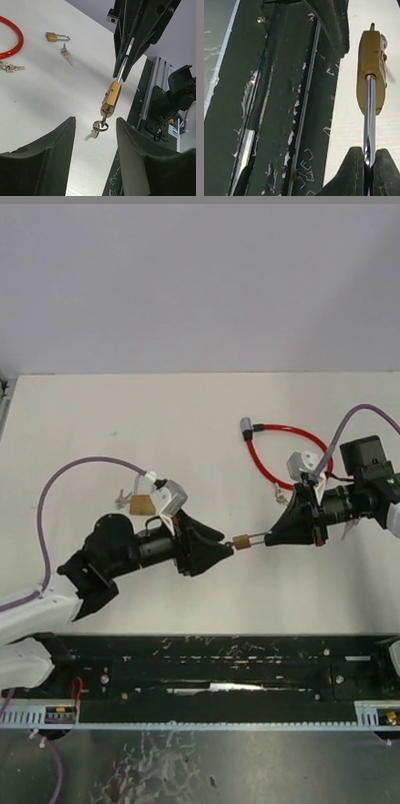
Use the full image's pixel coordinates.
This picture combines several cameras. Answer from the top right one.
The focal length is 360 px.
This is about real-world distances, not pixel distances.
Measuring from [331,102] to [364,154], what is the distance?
28.8 centimetres

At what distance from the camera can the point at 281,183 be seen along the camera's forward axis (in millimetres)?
378

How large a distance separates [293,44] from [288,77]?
4.9 centimetres

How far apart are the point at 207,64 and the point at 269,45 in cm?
8.9

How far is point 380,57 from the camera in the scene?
0.488 feet

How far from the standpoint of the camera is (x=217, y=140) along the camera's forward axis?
1.428ft

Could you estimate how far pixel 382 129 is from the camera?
35.9 centimetres

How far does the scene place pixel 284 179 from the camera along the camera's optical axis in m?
0.379

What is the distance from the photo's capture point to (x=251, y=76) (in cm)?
46.1

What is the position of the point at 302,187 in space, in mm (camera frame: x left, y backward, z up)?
(-1, -384, -96)

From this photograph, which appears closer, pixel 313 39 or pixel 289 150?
pixel 289 150

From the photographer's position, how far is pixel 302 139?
0.413 metres

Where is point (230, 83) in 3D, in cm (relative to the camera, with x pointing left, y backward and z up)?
(8.6, -46.9, 1.7)

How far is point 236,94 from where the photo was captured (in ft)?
1.498

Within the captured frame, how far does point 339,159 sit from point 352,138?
2.6cm

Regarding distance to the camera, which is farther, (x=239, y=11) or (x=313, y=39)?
(x=239, y=11)
